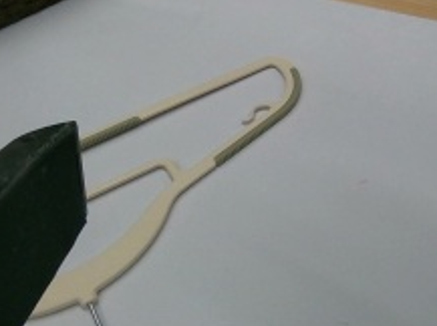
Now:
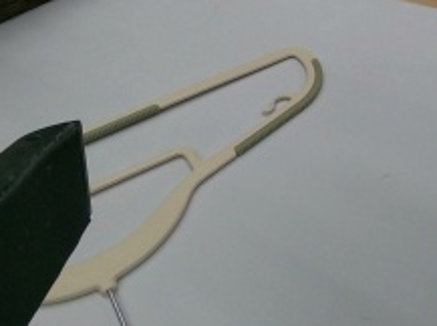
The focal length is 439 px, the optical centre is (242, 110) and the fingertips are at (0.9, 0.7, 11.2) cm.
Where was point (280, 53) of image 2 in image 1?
[260, 63]
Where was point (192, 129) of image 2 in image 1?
[172, 140]
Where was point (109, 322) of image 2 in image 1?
out of view
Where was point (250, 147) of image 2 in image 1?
[230, 157]
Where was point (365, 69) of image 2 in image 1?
[343, 77]
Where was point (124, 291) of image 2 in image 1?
[104, 303]
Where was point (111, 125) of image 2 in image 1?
[93, 138]
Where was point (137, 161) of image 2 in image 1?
[118, 174]
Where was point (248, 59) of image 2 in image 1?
[228, 69]
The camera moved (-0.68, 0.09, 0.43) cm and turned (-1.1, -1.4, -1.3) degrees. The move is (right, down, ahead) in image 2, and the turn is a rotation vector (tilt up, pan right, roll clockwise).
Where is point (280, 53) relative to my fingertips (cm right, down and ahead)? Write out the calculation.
Match in image 1: (260, 63)
Lens distortion: small
With the camera's turn undone = (260, 63) rotated by (1.1, 1.4, 1.3) degrees = (272, 55)
Shift in x = 272 - 280 = -8 px, too small to triangulate
Estimated depth ~ 37.1 cm
Right of the camera = (x - centre x) * depth / focal length = (280 - 242) * 37.1 / 439 = 3.2 cm
Down from the camera = (y - centre y) * depth / focal length = (53 - 110) * 37.1 / 439 = -4.8 cm
Offset = (right, down, depth) - fingertips = (3.2, -4.8, 37.1) - (0.9, 0.7, 11.2) = (2.3, -5.5, 25.9) cm
Between the fingers? no
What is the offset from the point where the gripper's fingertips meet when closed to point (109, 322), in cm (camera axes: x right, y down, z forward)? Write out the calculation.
Match in image 1: out of view, so can't triangulate
Estimated depth ~ 20.7 cm
Right of the camera = (x - centre x) * depth / focal length = (109 - 242) * 20.7 / 439 = -6.3 cm
Down from the camera = (y - centre y) * depth / focal length = (322 - 110) * 20.7 / 439 = 10.0 cm
Offset = (right, down, depth) - fingertips = (-6.3, 10.0, 20.7) - (0.9, 0.7, 11.2) = (-7.2, 9.3, 9.5) cm
Between the fingers? no
